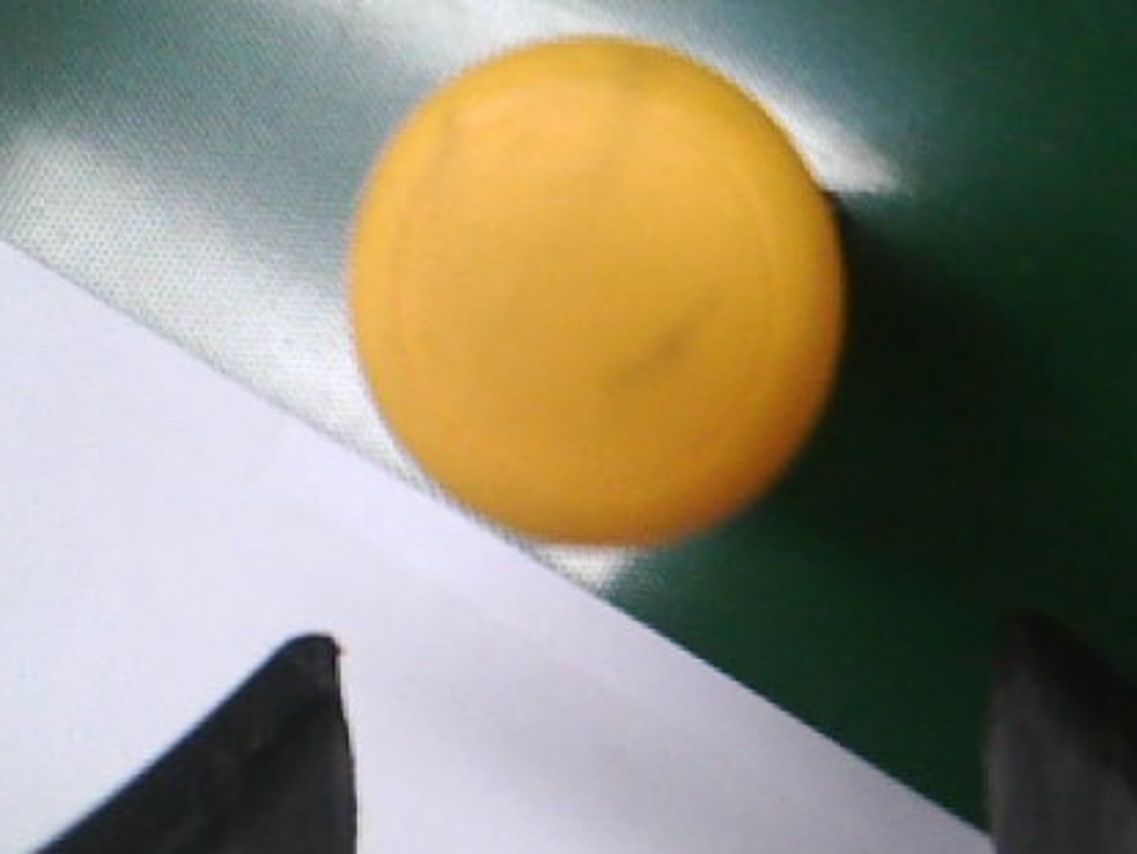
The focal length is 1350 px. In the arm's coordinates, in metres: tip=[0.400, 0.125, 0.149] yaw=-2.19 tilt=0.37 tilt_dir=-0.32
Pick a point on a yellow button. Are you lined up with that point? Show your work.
Yellow button: at (600, 300)
Going straight down, the gripper lands at: (743, 606)
Gap right in the picture ≈ -0.004 m
Gap up in the picture ≈ 0.037 m
Picture right, in the arm's axes = (cos(yaw), sin(yaw)) = (cos(-2.19), sin(-2.19)) = (-0.580, -0.814)
Picture up, in the arm's axes = (-sin(yaw), cos(yaw)) = (0.814, -0.580)
Move = gap right · picture right + gap up · picture up = -0.004 · (-0.580, -0.814) + 0.037 · (0.814, -0.580) = (0.032, -0.018) m
Target = tip + move = (0.400, 0.125) + (0.032, -0.018) = (0.432, 0.107) m
Length of the move = √(0.032² + (-0.018)²) = 0.037 m
Lined up (within 0.02 m)? 0.037 ≥ 0.02, so no
